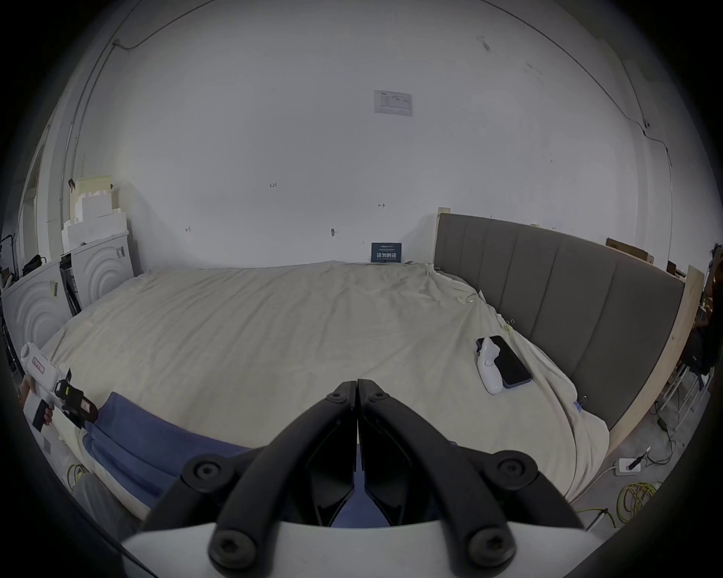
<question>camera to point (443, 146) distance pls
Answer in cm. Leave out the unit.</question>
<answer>101.2</answer>
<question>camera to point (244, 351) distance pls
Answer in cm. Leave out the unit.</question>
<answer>44.7</answer>
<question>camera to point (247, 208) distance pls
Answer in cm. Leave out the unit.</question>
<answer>106.9</answer>
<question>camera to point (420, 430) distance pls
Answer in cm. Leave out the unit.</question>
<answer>6.1</answer>
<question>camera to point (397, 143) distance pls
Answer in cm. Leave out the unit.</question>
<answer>100.3</answer>
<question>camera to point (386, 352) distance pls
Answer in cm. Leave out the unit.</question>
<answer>46.9</answer>
